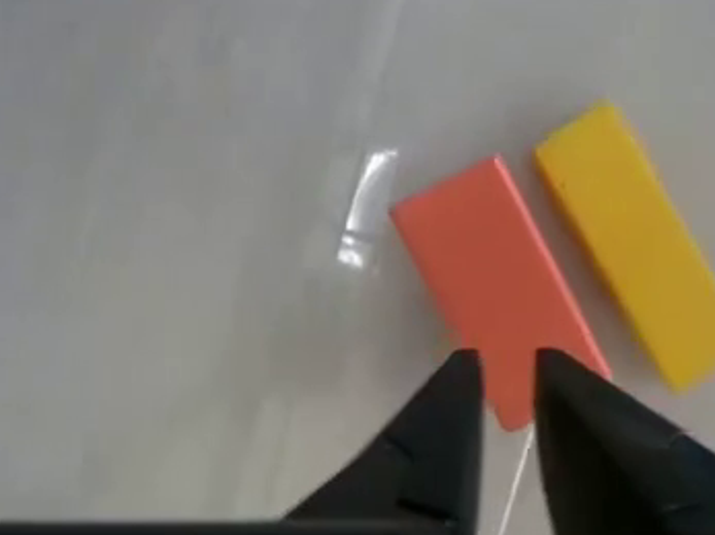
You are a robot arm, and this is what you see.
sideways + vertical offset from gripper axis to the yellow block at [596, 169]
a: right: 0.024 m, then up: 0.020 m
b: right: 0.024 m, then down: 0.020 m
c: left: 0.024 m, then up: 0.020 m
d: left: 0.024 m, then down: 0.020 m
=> a: right: 0.024 m, then up: 0.020 m
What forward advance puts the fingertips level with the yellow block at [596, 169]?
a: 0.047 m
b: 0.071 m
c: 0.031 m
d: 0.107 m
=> b: 0.071 m
